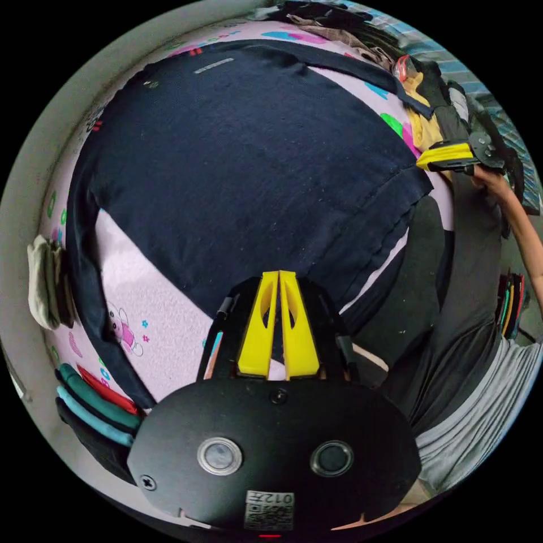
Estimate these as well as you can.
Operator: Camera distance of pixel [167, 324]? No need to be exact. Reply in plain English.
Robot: Its depth is about 11 in.
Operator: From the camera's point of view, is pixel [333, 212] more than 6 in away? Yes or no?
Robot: yes
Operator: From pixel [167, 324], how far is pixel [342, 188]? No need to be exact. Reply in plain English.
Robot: Roughly 17 in.
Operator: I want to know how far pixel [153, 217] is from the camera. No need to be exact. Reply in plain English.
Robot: The depth is 9 in.
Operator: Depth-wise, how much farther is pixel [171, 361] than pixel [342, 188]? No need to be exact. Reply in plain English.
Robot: 2 in, approximately.
